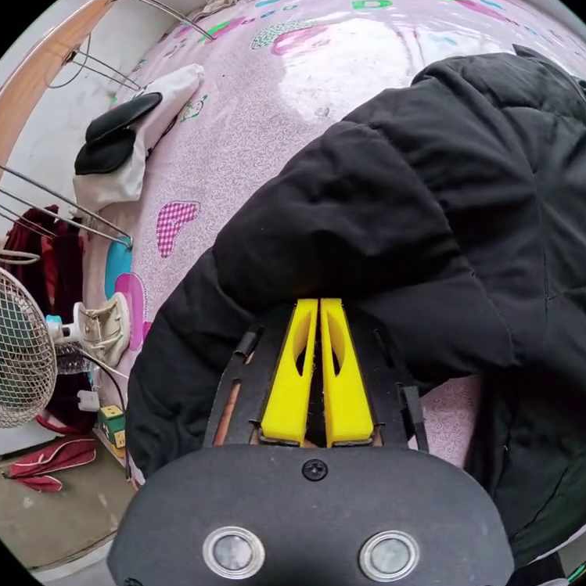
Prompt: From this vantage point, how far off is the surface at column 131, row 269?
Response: 26.0 cm

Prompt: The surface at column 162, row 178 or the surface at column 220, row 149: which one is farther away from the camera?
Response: the surface at column 162, row 178

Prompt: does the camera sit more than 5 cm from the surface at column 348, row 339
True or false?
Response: true

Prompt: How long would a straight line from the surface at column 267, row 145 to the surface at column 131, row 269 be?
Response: 23.6 cm

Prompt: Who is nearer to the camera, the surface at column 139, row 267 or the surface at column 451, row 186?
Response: the surface at column 451, row 186

